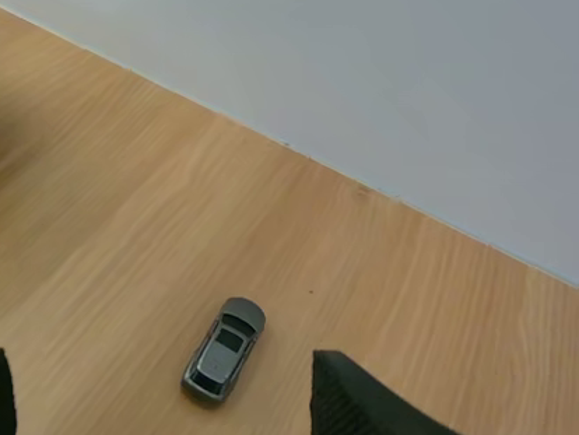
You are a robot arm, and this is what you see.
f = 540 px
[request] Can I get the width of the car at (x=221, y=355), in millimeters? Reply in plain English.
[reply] The real-world width of the car at (x=221, y=355) is close to 24 mm.
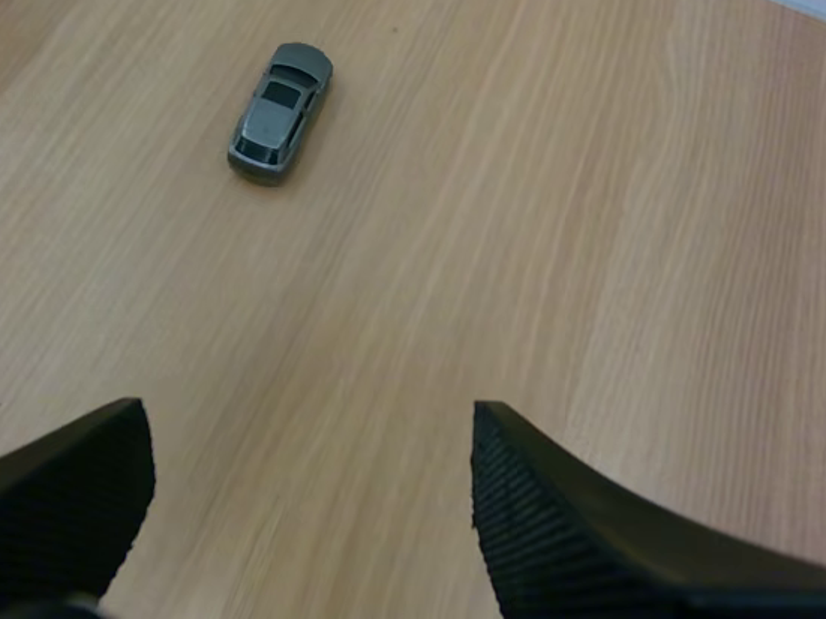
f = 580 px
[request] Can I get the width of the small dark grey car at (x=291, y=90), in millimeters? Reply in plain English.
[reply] The real-world width of the small dark grey car at (x=291, y=90) is close to 25 mm.
